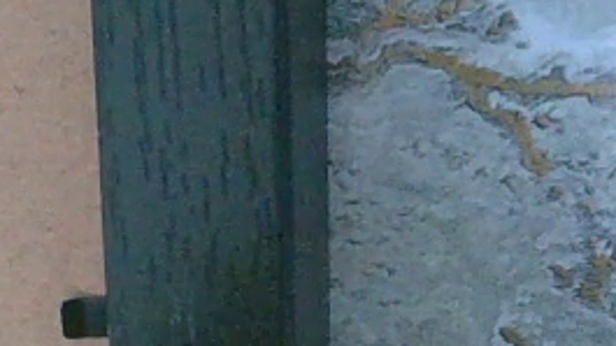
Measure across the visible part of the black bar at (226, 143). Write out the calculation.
Actual size ≈ 2.4 cm
Edges: (101, 145), (324, 142)
Size in pixels = √((324 − 101)² + (145 − 142)²) = 223 px
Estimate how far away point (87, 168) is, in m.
0.113
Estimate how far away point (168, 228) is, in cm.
9.0
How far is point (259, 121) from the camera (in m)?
0.086
